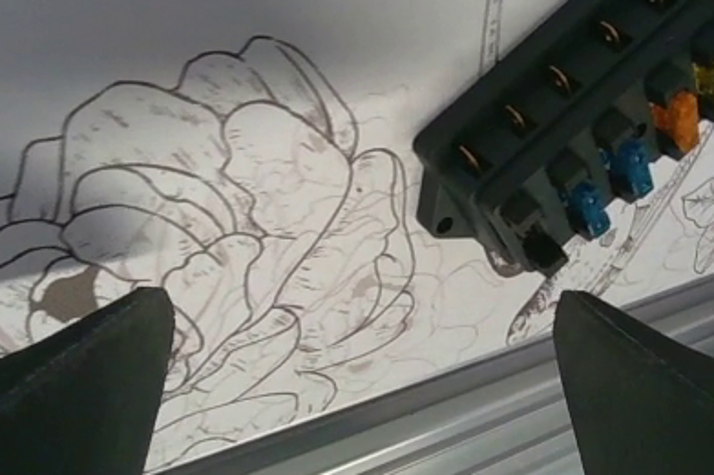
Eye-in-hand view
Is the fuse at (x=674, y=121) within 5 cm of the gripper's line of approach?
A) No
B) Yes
A)
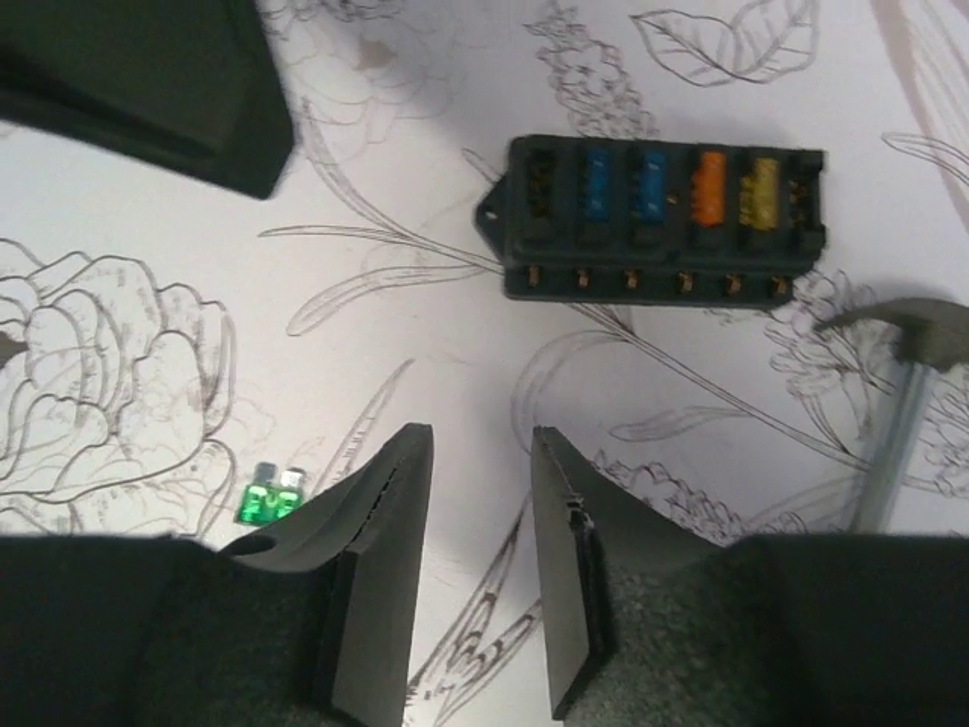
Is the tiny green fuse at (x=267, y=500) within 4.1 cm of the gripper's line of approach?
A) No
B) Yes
A)
